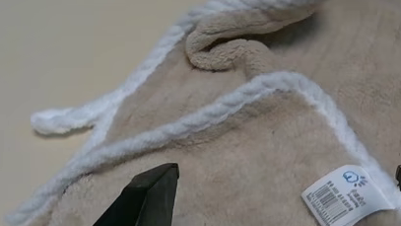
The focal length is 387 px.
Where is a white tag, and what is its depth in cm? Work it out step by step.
Pixel: (348, 197)
Endpoints: (317, 219), (374, 182)
Apparent size = √((374 - 317)² + (219 - 182)²) = 68 px
Physical size ≈ 2.8 cm
Distance from the camera = focal length × physical size / apparent size = 387 × 2.8 / 68 = 15.9 cm
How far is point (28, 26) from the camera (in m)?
0.262
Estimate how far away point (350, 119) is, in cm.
19.6
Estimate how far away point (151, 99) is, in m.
0.205
